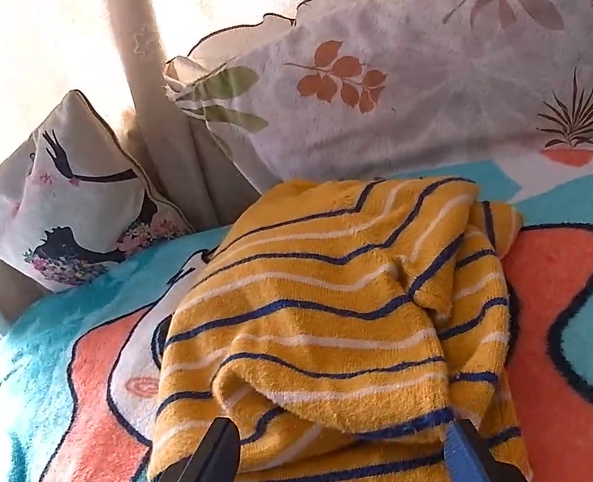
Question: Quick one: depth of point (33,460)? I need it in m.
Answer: 0.285 meters

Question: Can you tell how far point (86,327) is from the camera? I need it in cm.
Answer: 45.0 centimeters

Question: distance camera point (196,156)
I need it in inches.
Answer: 20.4 inches

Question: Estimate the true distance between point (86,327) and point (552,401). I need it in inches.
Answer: 19.4 inches

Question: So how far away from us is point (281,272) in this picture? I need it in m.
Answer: 0.234 meters

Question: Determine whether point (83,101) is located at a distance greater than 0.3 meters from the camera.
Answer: Yes

